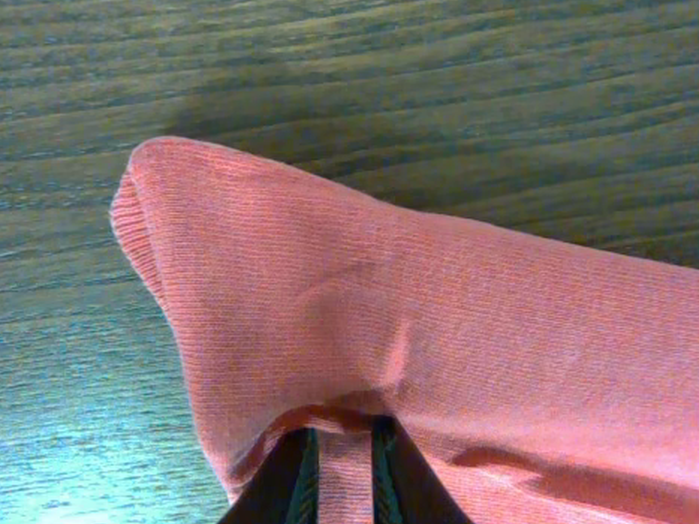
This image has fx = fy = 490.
estimated depth of pixel x=21, y=59 - 3.4 inches
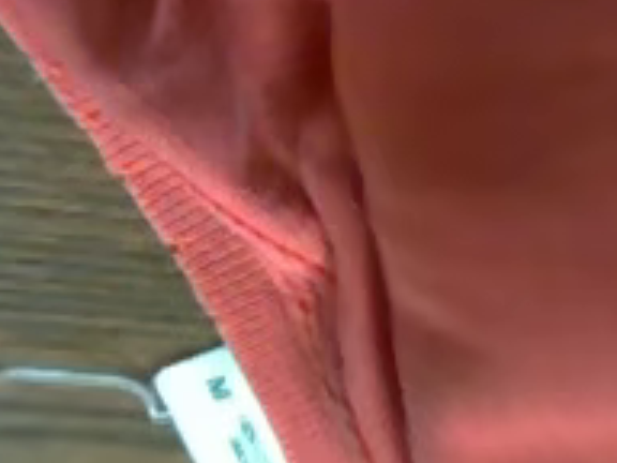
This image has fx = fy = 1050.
estimated depth of pixel x=14, y=165 - 5.0 inches
